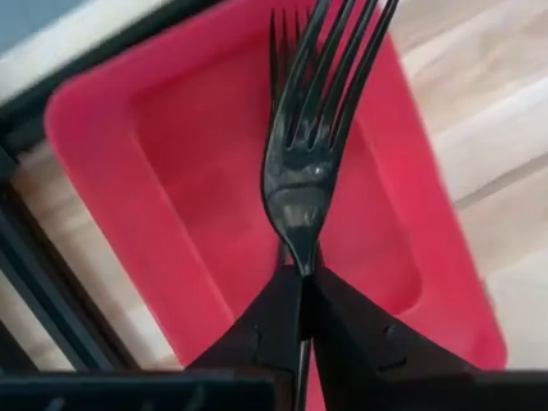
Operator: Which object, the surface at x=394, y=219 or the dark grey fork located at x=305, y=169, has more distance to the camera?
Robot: The surface at x=394, y=219.
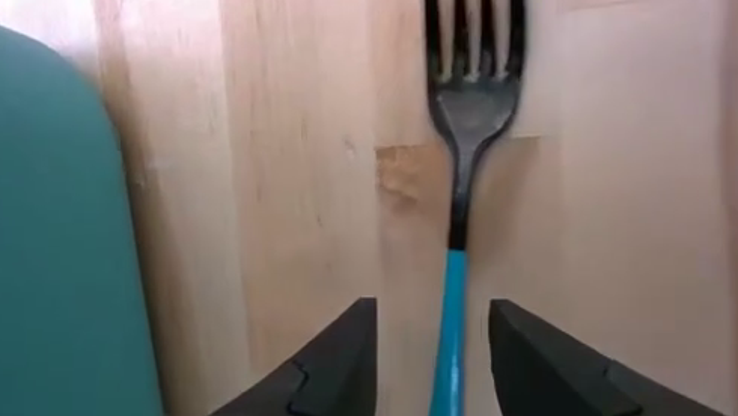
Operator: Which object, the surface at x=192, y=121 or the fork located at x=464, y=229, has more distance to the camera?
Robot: The surface at x=192, y=121.
